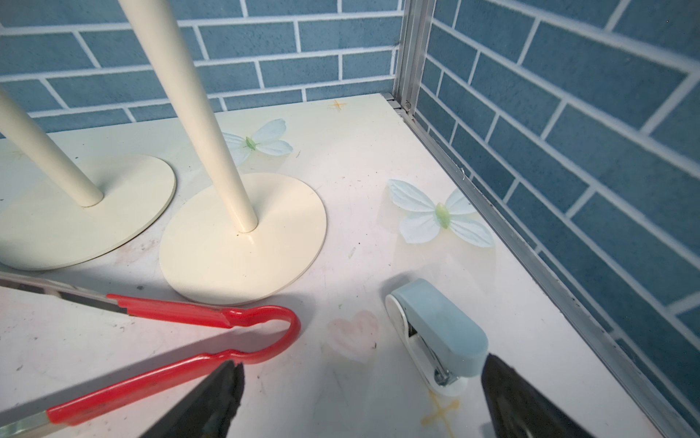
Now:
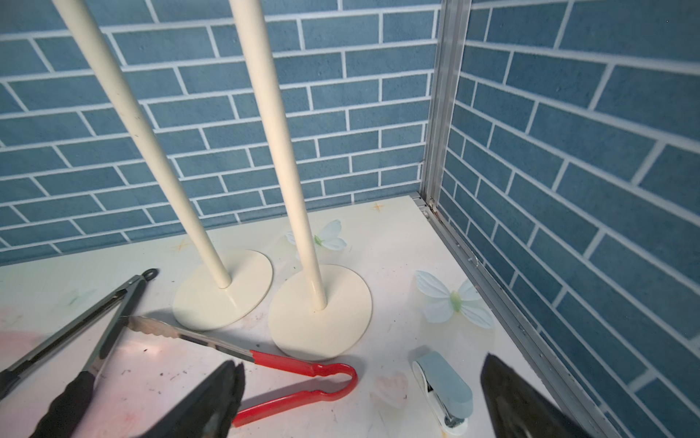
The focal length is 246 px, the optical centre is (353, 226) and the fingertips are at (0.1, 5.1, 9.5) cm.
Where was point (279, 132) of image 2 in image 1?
out of view
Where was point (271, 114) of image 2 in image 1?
out of view
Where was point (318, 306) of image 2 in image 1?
[241, 228]
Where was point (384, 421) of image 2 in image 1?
[342, 384]
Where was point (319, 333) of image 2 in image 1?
[242, 265]
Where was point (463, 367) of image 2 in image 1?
[455, 298]
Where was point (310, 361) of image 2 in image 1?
[224, 305]
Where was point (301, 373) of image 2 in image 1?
[208, 324]
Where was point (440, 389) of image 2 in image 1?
[431, 333]
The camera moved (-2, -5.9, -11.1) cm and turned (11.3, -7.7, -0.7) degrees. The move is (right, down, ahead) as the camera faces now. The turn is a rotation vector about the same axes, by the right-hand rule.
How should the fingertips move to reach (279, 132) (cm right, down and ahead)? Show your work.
In image 1: out of view, so can't triangulate
Depth by eye ~ 19.2 cm
Right of the camera ~ -5.8 cm
Down from the camera ~ -6.8 cm
From the fingertips = (right, down, depth) - fingertips = (-5.8, -6.8, 19.2) - (0.1, 5.1, 9.5) = (-5.9, -11.9, 9.7) cm
Between the fingers? no
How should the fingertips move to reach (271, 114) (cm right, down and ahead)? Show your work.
In image 1: out of view, so can't triangulate
Depth by eye ~ 18.4 cm
Right of the camera ~ -6.1 cm
Down from the camera ~ -7.8 cm
From the fingertips = (right, down, depth) - fingertips = (-6.1, -7.8, 18.4) - (0.1, 5.1, 9.5) = (-6.2, -12.9, 8.9) cm
Between the fingers? no
